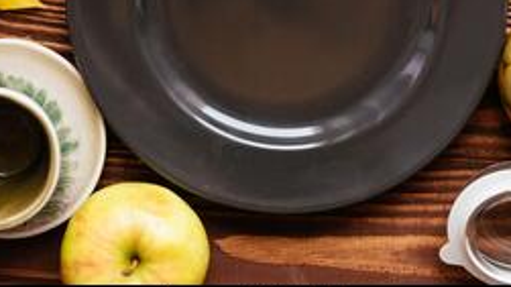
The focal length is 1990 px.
From the camera, how far is the black ceramic plate at column 290, row 13?
Maybe 1011 mm.

What's the camera's distance to the yellow apple at column 135, row 239?
That's 963 mm.

How far is the black ceramic plate at column 290, row 13 located from the yellow apple at column 135, row 239?
approx 138 mm

In this image, is the point at column 151, row 98 over 2000 mm away from the camera?
Nope.

In the actual world, the point at column 90, row 90 is how far from the point at column 104, row 176?
It's about 47 mm.

